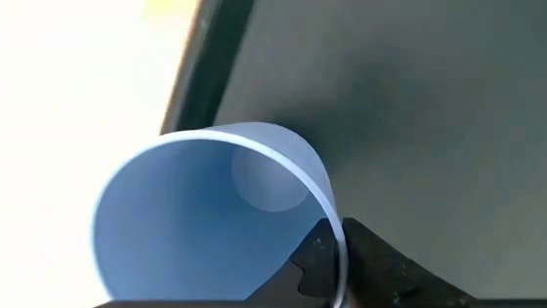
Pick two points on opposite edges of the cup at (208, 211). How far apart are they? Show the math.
Actual span: about 7.3 cm
Edge pixels: (96, 205), (339, 219)
Span in the image = sqrt((339 - 96)^2 + (219 - 205)^2) = 243 px
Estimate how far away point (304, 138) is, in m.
0.20
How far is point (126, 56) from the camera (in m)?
0.20
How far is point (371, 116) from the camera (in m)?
0.19
